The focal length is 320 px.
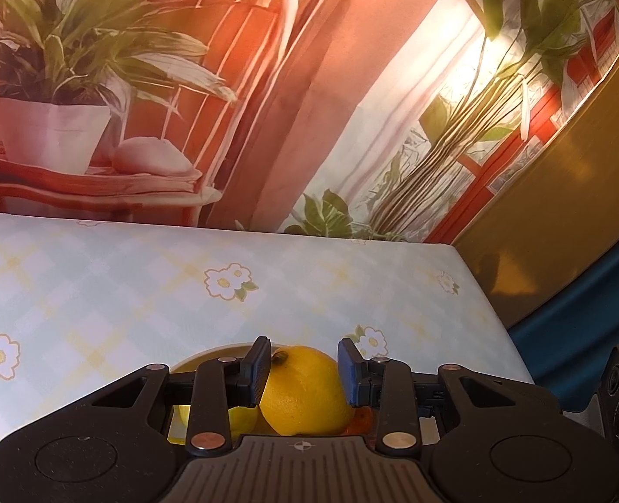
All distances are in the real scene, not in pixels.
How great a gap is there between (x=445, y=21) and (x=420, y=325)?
0.338 metres

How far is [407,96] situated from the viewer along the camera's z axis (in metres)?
0.345

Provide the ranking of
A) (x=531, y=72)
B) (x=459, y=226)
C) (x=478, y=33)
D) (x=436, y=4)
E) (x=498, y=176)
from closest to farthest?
1. (x=436, y=4)
2. (x=478, y=33)
3. (x=531, y=72)
4. (x=498, y=176)
5. (x=459, y=226)

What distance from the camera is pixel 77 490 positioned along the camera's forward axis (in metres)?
0.035

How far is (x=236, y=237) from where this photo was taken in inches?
12.07

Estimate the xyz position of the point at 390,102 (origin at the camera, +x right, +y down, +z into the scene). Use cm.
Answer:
(9.5, -17.5, 34.6)

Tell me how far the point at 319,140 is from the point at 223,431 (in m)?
0.352

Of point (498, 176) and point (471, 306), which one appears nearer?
point (471, 306)

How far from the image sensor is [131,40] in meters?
0.197

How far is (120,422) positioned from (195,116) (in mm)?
290

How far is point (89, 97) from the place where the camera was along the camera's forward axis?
22.0 cm

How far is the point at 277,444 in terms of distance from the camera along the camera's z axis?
58 millimetres

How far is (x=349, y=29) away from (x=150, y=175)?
0.251 metres

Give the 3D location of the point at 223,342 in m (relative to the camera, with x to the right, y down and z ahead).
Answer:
(-0.062, 0.066, 0.223)

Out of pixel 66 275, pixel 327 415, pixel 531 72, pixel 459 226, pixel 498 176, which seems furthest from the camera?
pixel 459 226

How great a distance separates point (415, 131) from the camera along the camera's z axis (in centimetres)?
39.4

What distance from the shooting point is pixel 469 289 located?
17.54 inches

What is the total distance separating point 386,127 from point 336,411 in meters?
0.340

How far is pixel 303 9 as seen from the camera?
0.746ft

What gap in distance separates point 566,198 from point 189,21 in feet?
2.236

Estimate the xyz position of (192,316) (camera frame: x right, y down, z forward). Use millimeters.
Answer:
(-86, 47, 226)

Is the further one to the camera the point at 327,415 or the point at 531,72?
the point at 531,72
